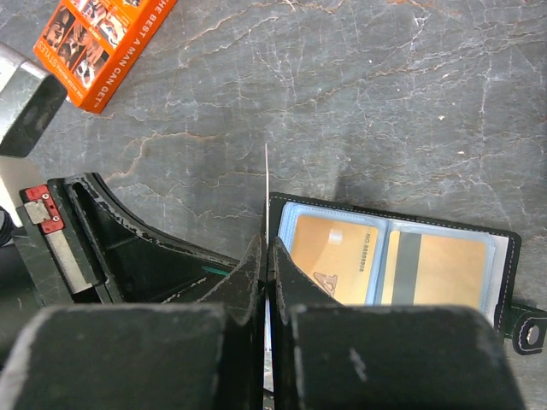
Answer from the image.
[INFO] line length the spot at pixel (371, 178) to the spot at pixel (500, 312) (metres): 0.112
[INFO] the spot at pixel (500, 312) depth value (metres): 0.198
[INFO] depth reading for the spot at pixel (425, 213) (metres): 0.217
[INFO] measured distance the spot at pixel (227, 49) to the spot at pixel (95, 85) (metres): 0.131
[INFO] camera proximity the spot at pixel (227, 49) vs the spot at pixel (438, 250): spot at pixel (438, 250)
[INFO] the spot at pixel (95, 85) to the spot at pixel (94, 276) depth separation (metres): 0.158
